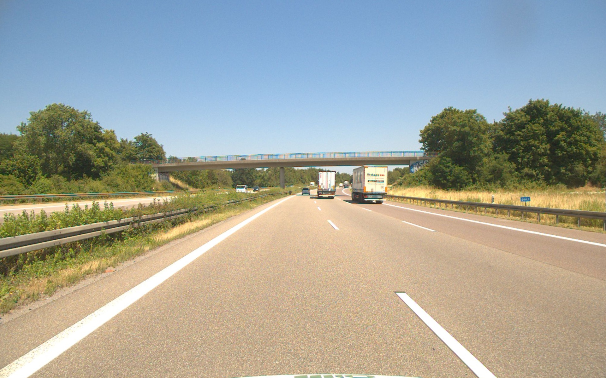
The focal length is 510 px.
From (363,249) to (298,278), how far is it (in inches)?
176

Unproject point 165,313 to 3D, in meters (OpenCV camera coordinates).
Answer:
(-1.73, 1.48, 6.18)

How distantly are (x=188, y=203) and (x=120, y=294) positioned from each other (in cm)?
1505

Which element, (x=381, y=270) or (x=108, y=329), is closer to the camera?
(x=108, y=329)

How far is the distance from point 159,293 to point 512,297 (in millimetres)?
5108

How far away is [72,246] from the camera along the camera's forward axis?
10990 millimetres

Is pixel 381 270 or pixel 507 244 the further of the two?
pixel 507 244

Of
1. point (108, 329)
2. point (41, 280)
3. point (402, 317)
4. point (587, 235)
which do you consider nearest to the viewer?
point (108, 329)

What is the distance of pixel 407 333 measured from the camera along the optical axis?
5.31m

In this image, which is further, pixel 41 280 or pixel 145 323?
pixel 41 280

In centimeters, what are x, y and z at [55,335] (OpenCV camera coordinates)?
(-260, 147, 524)

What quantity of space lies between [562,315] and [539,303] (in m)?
0.61

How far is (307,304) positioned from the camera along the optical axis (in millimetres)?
6714

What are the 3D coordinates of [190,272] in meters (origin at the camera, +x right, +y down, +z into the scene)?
(-2.13, 1.49, 9.23)

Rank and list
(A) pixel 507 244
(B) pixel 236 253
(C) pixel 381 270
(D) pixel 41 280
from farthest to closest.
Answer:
(A) pixel 507 244 > (B) pixel 236 253 > (C) pixel 381 270 > (D) pixel 41 280

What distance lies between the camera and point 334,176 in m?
74.5

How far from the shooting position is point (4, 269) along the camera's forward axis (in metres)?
8.37

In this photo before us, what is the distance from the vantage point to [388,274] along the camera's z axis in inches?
360

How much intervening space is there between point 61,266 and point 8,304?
2790 millimetres

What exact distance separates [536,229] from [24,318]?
18890 millimetres

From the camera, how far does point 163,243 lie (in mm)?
13937

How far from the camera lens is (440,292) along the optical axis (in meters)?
7.61

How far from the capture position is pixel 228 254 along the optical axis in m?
11.7
